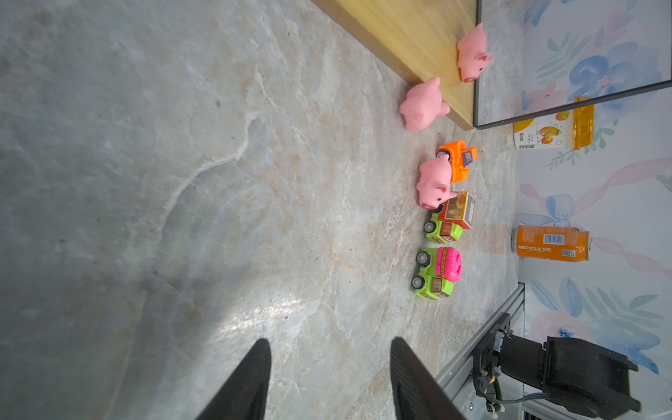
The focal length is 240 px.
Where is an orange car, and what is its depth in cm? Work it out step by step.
Location: (460, 155)
Edge pixels: (451, 143), (468, 174)
Apparent span = √((468 − 451)² + (174 − 143)²) = 35 px
Physical span ≈ 3.8 cm
Distance = focal length × physical span / apparent span = 240 × 3.8 / 35 = 26.1 cm
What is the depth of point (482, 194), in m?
0.383
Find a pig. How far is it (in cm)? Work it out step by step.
Location: (423, 105)
Edge pixels: (401, 113), (441, 98)
Apparent span = √((441 − 401)² + (113 − 98)²) = 43 px
Physical span ≈ 3.8 cm
Distance = focal length × physical span / apparent span = 240 × 3.8 / 43 = 21.2 cm
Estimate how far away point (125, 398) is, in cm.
9.0
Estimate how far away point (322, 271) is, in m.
0.156
